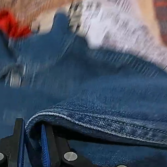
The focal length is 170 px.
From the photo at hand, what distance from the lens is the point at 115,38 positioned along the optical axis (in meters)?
0.26

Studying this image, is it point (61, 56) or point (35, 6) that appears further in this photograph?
point (35, 6)

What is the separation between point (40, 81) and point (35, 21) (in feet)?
0.77

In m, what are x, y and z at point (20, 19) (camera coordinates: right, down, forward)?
(-0.174, -0.188, 0.439)

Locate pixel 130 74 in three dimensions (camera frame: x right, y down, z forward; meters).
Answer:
(0.063, -0.012, 0.217)

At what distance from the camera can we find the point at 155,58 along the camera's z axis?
234mm

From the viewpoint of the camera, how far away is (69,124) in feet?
0.35

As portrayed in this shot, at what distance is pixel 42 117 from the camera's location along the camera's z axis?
4.05 inches

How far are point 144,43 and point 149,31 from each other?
5.4 cm

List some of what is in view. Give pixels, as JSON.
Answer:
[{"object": "denim jacket", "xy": [90, 93]}]

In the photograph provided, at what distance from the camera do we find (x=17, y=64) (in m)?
0.24

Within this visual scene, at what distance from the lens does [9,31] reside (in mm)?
338

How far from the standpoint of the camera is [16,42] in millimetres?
271

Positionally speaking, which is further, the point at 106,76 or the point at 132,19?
the point at 132,19

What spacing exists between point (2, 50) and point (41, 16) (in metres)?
0.18

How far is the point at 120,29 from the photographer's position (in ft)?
0.90

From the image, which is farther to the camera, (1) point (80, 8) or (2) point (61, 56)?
(1) point (80, 8)

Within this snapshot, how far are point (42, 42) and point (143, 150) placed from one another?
0.21 meters
